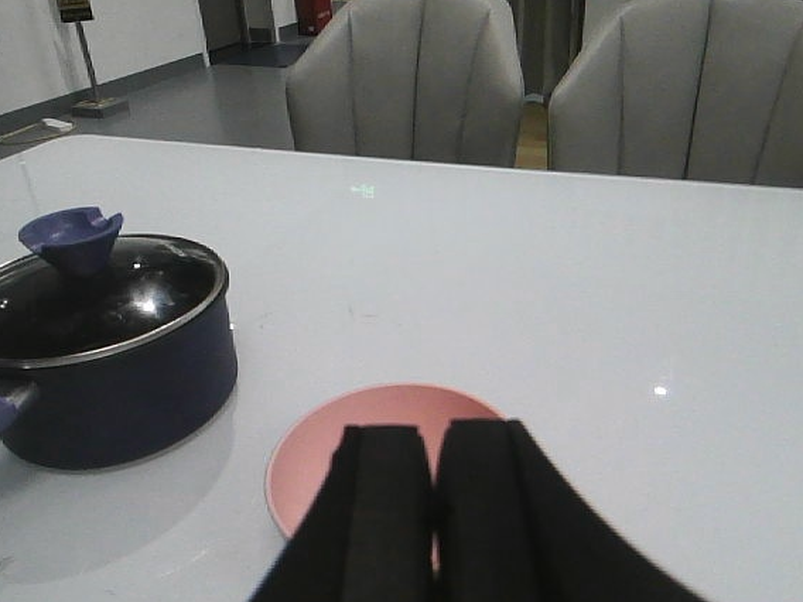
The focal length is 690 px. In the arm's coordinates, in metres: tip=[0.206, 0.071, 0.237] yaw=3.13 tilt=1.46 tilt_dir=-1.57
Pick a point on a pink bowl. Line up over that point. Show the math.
Pink bowl: pixel (300, 462)
Spot straight below the gripper: (435, 475)
Offset right in the image ~ -0.082 m
Offset up in the image ~ 0.203 m
Image right, in the arm's axes = (cos(yaw), sin(yaw)) = (cos(3.13), sin(3.13)) = (-1.000, 0.012)
Image up, in the arm's axes = (-sin(yaw), cos(yaw)) = (-0.012, -1.000)
Move = offset right * image right + offset up * image up = -0.082 * (-1.000, 0.012) + 0.203 * (-0.012, -1.000) = (0.080, -0.204) m
Goal = tip + move = (0.206, 0.071) + (0.080, -0.204) = (0.286, -0.133) m
Length of the move = sqrt(0.080**2 + (-0.204)**2) = 0.219 m
Already lined up (within 0.02 m)? 0.219 >= 0.02, so no
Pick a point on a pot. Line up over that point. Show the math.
Pot: pixel (102, 353)
Spot straight below the gripper: (435, 475)
Offset right in the image ~ -0.195 m
Offset up in the image ~ 0.247 m
Image right, in the arm's axes = (cos(yaw), sin(yaw)) = (cos(3.13), sin(3.13)) = (-1.000, 0.012)
Image up, in the arm's axes = (-sin(yaw), cos(yaw)) = (-0.012, -1.000)
Move = offset right * image right + offset up * image up = -0.195 * (-1.000, 0.012) + 0.247 * (-0.012, -1.000) = (0.192, -0.249) m
Goal = tip + move = (0.206, 0.071) + (0.192, -0.249) = (0.398, -0.178) m
Length of the move = sqrt(0.192**2 + (-0.249)**2) = 0.314 m
Already lined up (within 0.02 m)? 0.314 >= 0.02, so no
